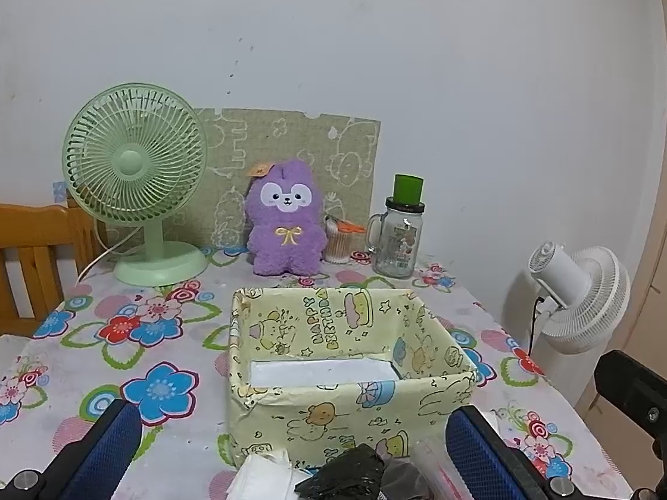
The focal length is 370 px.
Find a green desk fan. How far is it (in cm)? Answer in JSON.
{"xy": [134, 146], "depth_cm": 43.2}
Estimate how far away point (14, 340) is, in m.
0.520
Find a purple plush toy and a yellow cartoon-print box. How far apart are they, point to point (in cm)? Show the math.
Purple plush toy: at (283, 205), depth ≈ 62.5 cm
Yellow cartoon-print box: at (276, 324), depth ≈ 38.2 cm
Offset in the image plane ≈ 18.8 cm
Depth offset = 62.5 - 38.2 = 24.3 cm
Straight-line distance = √(offset in the image plane² + depth offset²) = √(18.8² + 24.3²) = 30.7 cm
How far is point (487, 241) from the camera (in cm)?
80.6
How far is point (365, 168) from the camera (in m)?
0.707
